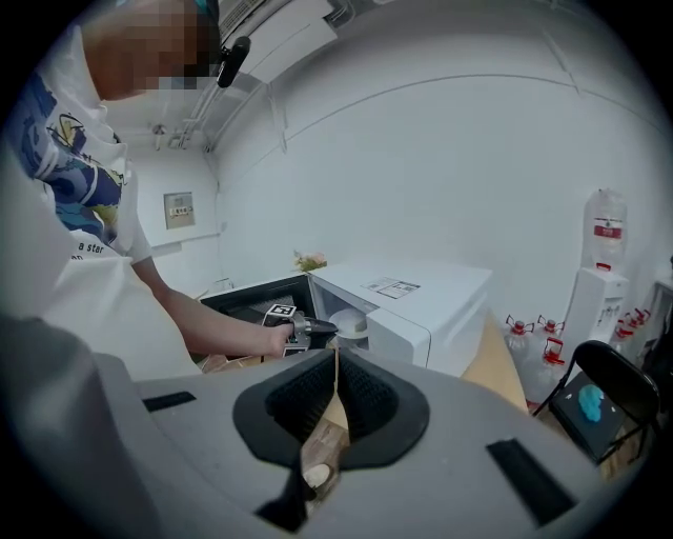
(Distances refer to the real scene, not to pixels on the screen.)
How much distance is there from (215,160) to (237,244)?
67.88 inches

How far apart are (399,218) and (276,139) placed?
4.999 ft

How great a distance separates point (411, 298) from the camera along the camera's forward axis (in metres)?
0.229

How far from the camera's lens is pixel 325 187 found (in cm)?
118.8

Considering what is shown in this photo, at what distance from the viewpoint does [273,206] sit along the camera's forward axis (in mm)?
1528

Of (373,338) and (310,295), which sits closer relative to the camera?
(373,338)

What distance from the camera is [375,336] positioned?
0.199 meters

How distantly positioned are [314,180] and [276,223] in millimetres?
616

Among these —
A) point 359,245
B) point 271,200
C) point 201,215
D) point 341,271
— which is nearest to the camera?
point 341,271

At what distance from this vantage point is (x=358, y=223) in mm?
1118

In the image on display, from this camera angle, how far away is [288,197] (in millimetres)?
1401

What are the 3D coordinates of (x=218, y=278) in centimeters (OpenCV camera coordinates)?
(-204.0, 17.2, 235.5)

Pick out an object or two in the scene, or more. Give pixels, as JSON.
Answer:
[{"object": "white plate", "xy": [350, 322]}]

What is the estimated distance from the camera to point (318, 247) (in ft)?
4.388

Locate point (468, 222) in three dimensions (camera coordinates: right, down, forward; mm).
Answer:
(778, -271, 766)

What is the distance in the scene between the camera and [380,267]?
1.379 feet

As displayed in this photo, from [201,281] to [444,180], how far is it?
127.70 inches

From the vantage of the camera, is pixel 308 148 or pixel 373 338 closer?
pixel 373 338
